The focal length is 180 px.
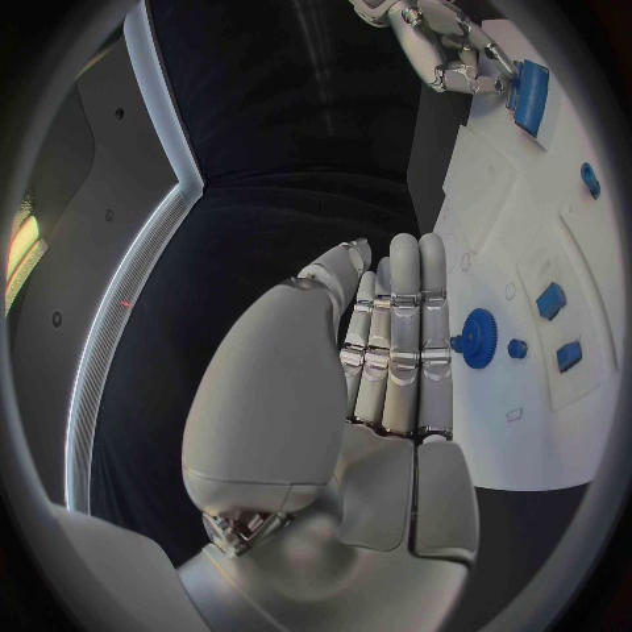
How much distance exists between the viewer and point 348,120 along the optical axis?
0.674 m

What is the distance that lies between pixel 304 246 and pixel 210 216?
752mm

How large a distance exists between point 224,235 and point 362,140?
836 mm

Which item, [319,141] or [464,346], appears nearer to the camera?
[464,346]

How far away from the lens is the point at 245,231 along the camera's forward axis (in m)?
0.850

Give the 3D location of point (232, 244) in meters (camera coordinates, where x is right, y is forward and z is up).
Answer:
(-0.445, 0.836, 0.297)

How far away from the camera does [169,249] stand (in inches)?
38.41

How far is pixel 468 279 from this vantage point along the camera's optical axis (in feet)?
0.669

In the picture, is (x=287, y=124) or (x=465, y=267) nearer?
(x=465, y=267)

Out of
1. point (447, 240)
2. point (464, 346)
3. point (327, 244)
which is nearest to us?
point (464, 346)

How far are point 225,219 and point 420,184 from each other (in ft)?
3.299

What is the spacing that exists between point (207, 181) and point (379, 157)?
1319mm

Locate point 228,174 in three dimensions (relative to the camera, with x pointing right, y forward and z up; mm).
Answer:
(-668, 1074, 841)

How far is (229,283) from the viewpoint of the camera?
0.748 metres

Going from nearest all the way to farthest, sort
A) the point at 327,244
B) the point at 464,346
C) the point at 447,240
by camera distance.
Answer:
1. the point at 464,346
2. the point at 447,240
3. the point at 327,244

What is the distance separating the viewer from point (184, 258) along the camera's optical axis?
34.99 inches

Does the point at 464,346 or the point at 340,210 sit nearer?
the point at 464,346

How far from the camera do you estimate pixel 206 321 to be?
703mm

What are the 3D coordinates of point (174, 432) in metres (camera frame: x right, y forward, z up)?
(-0.615, 0.554, -0.399)

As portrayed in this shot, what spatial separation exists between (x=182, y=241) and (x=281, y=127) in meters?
0.854

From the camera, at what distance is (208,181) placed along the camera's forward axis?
3.796ft

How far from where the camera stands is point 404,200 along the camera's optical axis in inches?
30.14

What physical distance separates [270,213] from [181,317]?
2.057 ft
